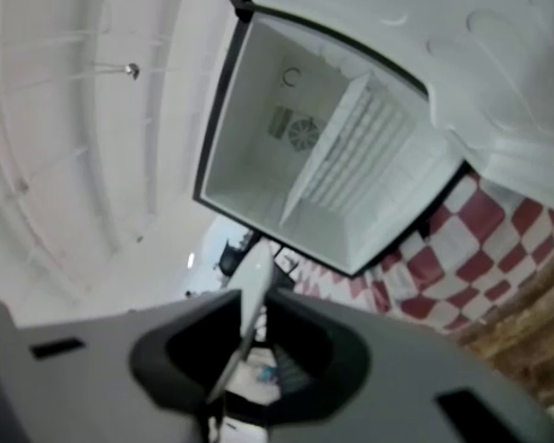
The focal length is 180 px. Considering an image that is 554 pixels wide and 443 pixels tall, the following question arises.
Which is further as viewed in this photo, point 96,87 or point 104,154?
point 104,154

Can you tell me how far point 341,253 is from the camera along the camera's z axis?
47.0 cm

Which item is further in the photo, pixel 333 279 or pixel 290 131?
pixel 333 279

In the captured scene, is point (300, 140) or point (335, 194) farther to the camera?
point (335, 194)

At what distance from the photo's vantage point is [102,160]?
7.212 feet

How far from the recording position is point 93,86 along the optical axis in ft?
4.260

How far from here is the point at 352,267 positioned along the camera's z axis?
0.440 meters

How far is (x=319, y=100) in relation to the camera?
403mm

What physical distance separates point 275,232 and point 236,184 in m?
0.170

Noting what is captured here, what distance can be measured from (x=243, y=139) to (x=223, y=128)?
136 mm

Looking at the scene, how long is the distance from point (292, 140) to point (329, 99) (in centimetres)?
14.5

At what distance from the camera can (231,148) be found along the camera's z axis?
39.6 cm

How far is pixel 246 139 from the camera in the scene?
1.479ft

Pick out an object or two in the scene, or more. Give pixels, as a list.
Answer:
- fridge [329, 158]

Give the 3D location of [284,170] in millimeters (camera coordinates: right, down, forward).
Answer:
(26, -154, 538)

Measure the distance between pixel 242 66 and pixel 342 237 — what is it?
0.475 m

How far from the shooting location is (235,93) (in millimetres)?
262

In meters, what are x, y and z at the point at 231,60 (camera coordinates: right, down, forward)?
(-0.063, -0.255, 0.218)
